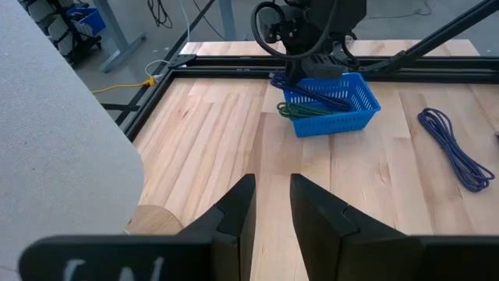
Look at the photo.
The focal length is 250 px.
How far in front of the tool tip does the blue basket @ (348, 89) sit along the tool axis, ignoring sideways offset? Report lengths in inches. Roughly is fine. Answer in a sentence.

Along where the gripper points, the separation between its tips and the blue basket @ (348, 89) is 16in.

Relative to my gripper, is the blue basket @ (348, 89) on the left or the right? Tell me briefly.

The blue basket @ (348, 89) lies to the gripper's right.

